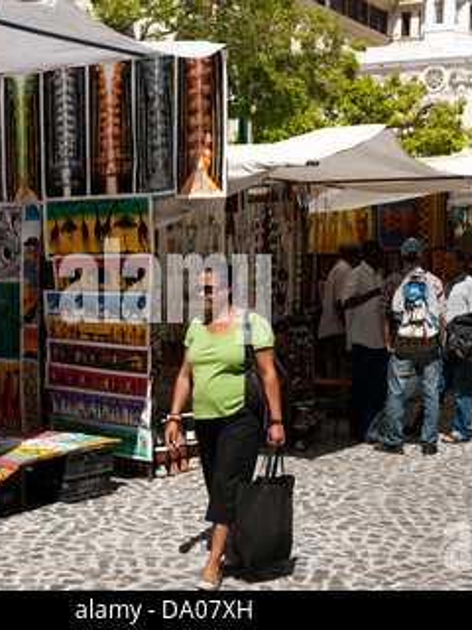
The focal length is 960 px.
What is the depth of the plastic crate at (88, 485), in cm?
689.5
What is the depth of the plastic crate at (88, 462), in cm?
693.8
